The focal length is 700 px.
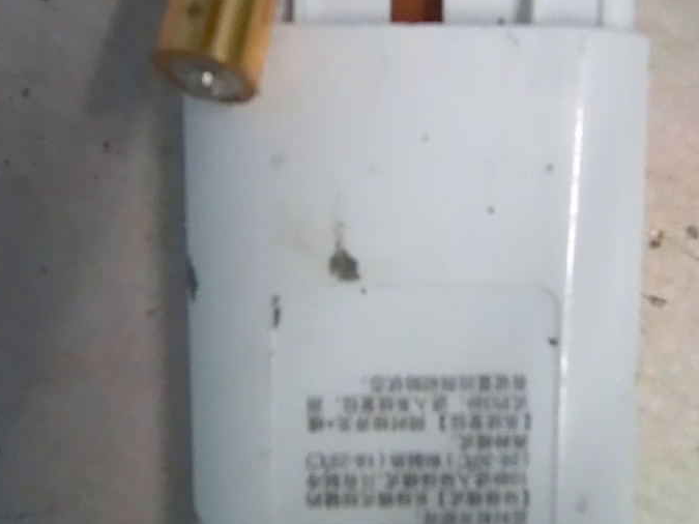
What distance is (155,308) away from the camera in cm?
10.0

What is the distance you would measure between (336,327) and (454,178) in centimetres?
2.0

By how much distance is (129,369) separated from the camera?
10.1 centimetres

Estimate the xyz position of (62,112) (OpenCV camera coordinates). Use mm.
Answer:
(-39, -19, 98)

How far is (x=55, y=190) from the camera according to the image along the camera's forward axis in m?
0.10

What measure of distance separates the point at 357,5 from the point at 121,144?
0.129ft

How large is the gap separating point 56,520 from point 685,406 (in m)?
0.09

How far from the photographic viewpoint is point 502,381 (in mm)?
77

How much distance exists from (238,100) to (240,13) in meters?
0.01

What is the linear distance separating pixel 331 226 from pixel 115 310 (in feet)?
0.13

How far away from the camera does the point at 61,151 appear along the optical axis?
99mm

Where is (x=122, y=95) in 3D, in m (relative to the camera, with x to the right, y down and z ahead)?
(-0.030, -0.021, 0.097)

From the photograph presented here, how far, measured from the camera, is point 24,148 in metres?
0.10

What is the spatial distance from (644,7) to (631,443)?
52 mm

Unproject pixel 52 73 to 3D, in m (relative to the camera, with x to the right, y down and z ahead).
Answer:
(-0.040, -0.024, 0.098)

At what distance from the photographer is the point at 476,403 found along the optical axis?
78mm

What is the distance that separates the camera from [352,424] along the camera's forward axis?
79 mm

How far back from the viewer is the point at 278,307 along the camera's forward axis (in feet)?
0.26
